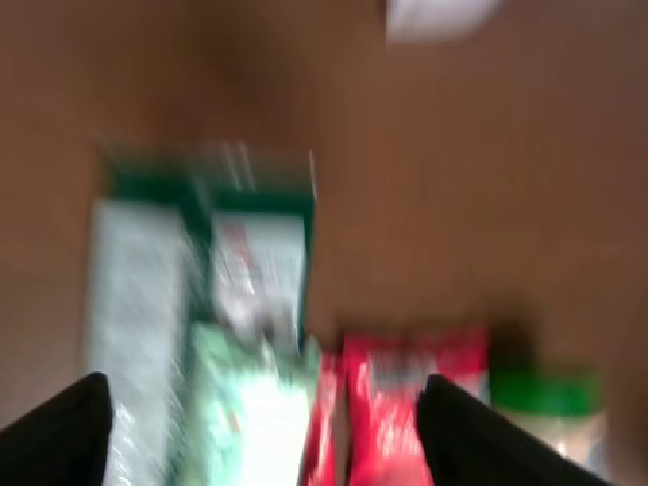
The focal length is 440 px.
<question>In the camera image, which way does the gripper travel when it goes straight from the pale green wipes packet located at (250,398) over to the red packet located at (390,363): left or right?</question>
<answer>right</answer>
<question>Working left-to-right across the frame, which of the pale green wipes packet located at (250,398) and the red packet located at (390,363) gets handled last, the red packet located at (390,363) or the pale green wipes packet located at (250,398)?</question>
<answer>the red packet</answer>
